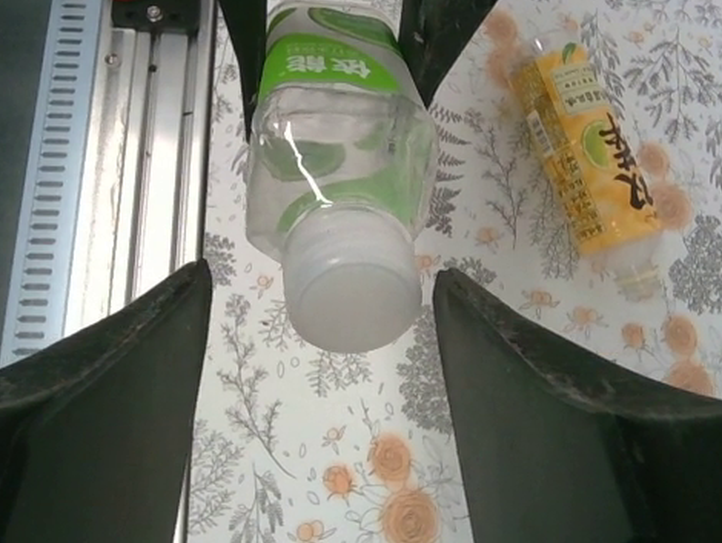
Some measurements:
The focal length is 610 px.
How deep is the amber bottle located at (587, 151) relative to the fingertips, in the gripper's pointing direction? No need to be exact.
Approximately 234 mm

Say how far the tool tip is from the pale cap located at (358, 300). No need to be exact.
Approximately 14 mm

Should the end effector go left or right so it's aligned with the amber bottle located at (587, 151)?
Right

